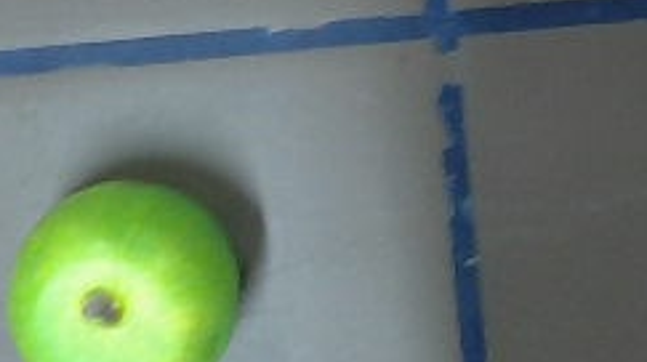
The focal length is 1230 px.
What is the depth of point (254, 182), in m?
0.46
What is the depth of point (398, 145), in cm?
45.9
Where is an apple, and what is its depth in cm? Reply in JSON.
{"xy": [121, 299], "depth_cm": 40.4}
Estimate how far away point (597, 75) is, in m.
0.45
